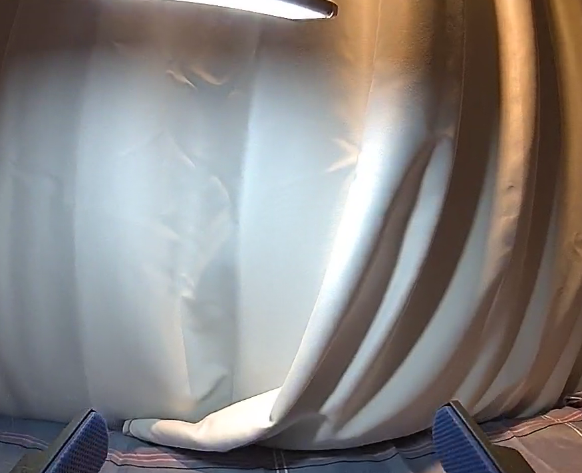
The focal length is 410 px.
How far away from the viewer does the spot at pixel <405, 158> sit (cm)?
Depth: 46.3 centimetres.
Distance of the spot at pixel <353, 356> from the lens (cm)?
Its depth is about 53.2 centimetres.
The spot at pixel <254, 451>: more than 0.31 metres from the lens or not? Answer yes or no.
yes
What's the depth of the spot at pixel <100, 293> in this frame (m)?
0.525 metres, roughly.
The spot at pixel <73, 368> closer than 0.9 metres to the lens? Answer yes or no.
yes
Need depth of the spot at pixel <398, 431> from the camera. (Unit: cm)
About 61.6 centimetres.
